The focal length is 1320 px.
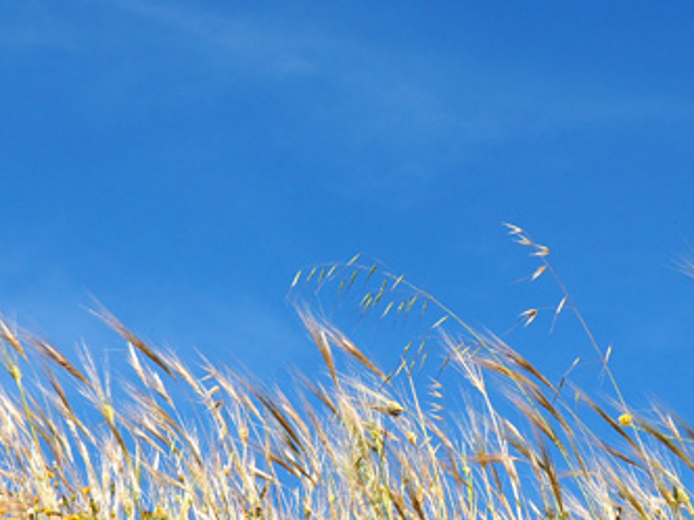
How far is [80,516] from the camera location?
495 cm

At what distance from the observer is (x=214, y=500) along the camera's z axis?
537 cm

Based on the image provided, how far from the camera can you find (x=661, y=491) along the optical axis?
548 centimetres

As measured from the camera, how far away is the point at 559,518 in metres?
5.33
